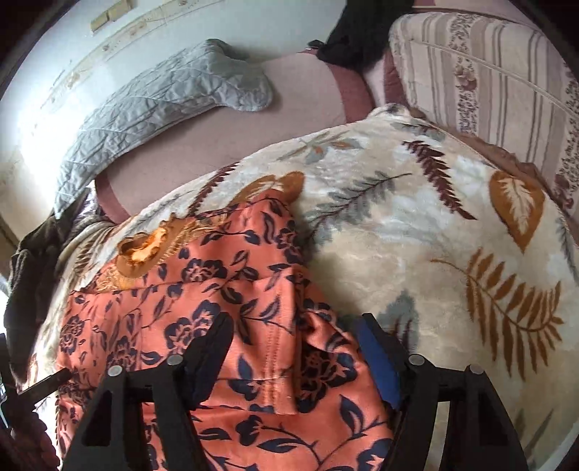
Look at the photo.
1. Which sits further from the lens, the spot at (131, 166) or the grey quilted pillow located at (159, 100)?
the spot at (131, 166)
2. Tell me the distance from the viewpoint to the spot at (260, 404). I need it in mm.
approximately 128 millimeters
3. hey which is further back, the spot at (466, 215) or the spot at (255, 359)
the spot at (466, 215)
